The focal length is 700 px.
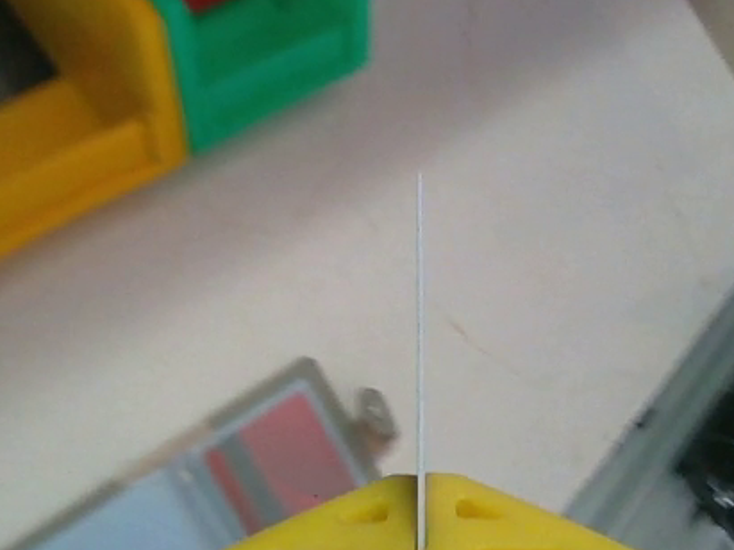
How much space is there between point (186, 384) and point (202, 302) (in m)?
0.038

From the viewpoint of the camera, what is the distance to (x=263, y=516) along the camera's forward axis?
0.307 metres

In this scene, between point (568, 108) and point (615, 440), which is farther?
point (568, 108)

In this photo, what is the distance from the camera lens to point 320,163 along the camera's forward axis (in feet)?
1.238

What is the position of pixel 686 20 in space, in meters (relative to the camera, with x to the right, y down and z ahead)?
(0.290, -0.231, 0.610)

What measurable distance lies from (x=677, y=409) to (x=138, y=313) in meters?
0.352

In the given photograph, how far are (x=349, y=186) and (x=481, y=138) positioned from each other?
0.108m

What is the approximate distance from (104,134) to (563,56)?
13.88 inches

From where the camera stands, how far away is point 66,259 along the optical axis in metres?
0.303

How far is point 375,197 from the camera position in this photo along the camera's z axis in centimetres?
38.9

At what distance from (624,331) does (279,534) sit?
421 mm

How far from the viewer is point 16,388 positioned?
11.09 inches

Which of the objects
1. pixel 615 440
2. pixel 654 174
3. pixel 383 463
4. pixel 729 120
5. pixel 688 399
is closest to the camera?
pixel 383 463

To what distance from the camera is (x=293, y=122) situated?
0.376 m

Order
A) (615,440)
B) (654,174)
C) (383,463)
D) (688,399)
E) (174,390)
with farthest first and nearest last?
1. (654,174)
2. (688,399)
3. (615,440)
4. (383,463)
5. (174,390)

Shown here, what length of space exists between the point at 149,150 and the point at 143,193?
37mm

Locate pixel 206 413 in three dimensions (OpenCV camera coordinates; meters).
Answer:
(-0.070, 0.060, 0.313)

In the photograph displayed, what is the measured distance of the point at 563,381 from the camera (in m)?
0.419

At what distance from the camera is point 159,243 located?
324mm

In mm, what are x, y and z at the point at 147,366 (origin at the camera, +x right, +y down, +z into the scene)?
(-93, 39, 307)

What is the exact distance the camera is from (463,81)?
0.448 m

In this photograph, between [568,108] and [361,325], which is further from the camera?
[568,108]

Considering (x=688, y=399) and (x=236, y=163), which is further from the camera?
(x=688, y=399)
